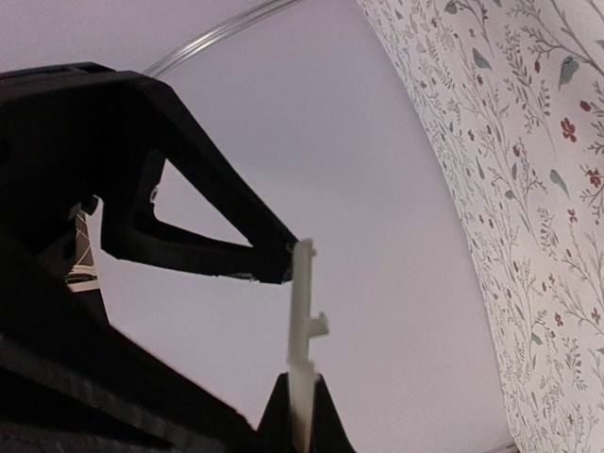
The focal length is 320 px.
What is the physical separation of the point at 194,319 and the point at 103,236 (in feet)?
2.25

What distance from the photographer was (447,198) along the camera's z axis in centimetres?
58.1

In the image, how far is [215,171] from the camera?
9.2 centimetres

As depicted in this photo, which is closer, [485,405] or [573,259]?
[573,259]

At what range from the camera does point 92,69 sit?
0.275 feet

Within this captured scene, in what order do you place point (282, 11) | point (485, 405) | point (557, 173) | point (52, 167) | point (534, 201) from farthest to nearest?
point (282, 11) > point (485, 405) > point (534, 201) > point (557, 173) > point (52, 167)

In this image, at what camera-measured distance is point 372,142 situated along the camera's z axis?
0.62m

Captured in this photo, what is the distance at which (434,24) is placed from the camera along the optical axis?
29.6cm

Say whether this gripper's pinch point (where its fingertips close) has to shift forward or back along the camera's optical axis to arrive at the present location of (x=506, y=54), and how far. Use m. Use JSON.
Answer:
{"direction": "forward", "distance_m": 0.098}

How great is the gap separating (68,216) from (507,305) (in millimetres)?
519

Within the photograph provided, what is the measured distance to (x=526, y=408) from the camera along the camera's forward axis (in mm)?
379

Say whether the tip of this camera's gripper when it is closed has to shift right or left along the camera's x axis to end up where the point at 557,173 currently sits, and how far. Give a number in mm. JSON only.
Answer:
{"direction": "right", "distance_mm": 195}

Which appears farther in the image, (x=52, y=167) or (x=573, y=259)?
(x=573, y=259)

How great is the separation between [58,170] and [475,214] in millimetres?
510

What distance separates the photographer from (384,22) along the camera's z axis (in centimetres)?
49.2

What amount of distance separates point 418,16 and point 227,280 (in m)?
0.62

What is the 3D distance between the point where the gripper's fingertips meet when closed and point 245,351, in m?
0.66

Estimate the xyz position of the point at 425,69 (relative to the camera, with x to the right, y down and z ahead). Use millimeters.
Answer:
(183, -221, 409)

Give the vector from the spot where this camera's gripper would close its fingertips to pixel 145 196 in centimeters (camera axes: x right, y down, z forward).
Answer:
(-5.6, -6.1, 1.4)

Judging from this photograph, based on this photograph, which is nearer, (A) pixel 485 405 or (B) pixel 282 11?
(A) pixel 485 405

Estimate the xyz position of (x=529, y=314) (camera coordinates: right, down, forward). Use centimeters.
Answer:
(28.7, 11.6, 31.9)

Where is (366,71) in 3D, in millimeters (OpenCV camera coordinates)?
(144, -322, 628)

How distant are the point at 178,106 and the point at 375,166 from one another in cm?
56.6

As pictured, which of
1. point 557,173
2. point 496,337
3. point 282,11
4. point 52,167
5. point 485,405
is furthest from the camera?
point 282,11

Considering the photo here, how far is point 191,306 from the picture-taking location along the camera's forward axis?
732mm

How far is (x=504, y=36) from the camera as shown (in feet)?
0.59

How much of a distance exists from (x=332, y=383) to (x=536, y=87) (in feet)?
2.14
